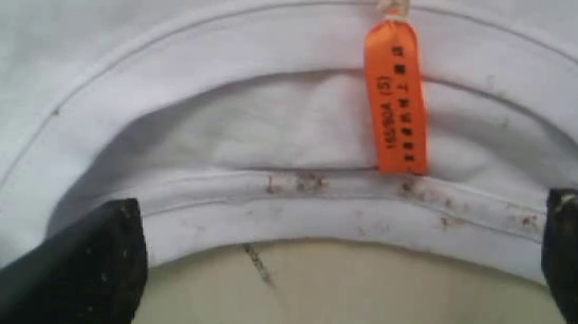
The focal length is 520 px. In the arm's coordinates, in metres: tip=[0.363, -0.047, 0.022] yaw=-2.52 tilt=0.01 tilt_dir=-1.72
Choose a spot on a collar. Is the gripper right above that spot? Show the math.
Collar: pixel (317, 191)
Going straight down, the gripper lands at: (341, 163)
Error right in the image ≈ -0.007 m
Error up in the image ≈ -0.010 m
Image right, in the arm's axes = (cos(yaw), sin(yaw)) = (cos(-2.52), sin(-2.52)) = (-0.813, -0.582)
Image up, in the arm's axes = (-sin(yaw), cos(yaw)) = (0.582, -0.813)
Move = error right × image right + error up × image up = -0.007 × (-0.813, -0.582) + (-0.010) × (0.582, -0.813) = (0.000, 0.012) m
Target = tip + move = (0.363, -0.047) + (0.000, 0.012) = (0.363, -0.035) m
Distance to move = √(0.000² + 0.012²) = 0.012 m
Lined up (within 0.02 m)? 0.012 < 0.02, so yes
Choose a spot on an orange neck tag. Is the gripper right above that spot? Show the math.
Orange neck tag: pixel (394, 97)
Going straight down, the gripper lands at: (341, 163)
Error right in the image ≈ 0.013 m
Error up in the image ≈ 0.024 m
Image right, in the arm's axes = (cos(yaw), sin(yaw)) = (cos(-2.52), sin(-2.52)) = (-0.813, -0.582)
Image up, in the arm's axes = (-sin(yaw), cos(yaw)) = (0.582, -0.813)
Move = error right × image right + error up × image up = 0.013 × (-0.813, -0.582) + 0.024 × (0.582, -0.813) = (0.003, -0.027) m
Target = tip + move = (0.363, -0.047) + (0.003, -0.027) = (0.366, -0.074) m
Distance to move = √(0.003² + (-0.027)²) = 0.027 m
Lined up (within 0.02 m)? 0.027 ≥ 0.02, so no
